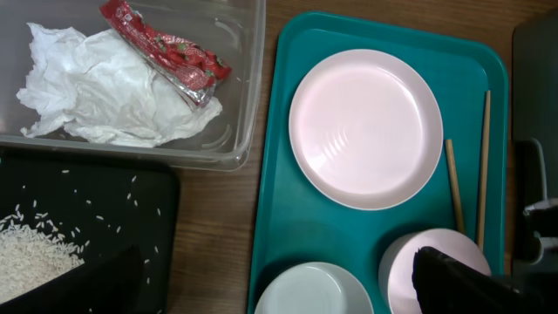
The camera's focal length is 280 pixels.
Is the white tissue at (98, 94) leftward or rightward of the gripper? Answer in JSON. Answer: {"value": "left"}
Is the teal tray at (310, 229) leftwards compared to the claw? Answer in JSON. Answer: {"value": false}
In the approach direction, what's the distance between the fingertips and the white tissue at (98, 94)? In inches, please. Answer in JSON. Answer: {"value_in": 8.3}
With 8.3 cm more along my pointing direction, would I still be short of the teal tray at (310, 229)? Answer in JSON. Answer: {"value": true}
